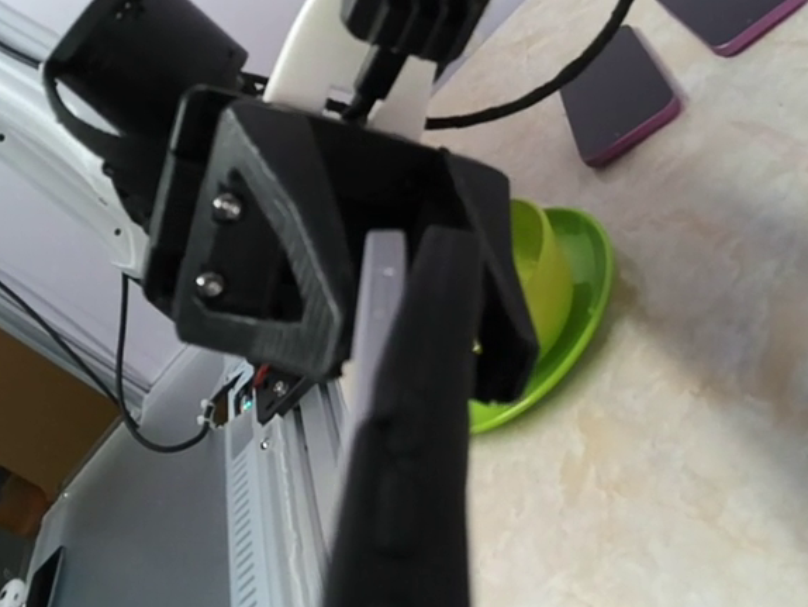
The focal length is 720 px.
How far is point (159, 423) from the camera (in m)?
0.768
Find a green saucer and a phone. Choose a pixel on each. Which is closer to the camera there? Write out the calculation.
Green saucer: at (582, 237), depth ≈ 38.4 cm
Phone: at (622, 99), depth ≈ 44.2 cm
Comparison: 38.4 < 44.2
Closer: green saucer
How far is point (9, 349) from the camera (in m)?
1.091
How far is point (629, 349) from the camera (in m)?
0.329
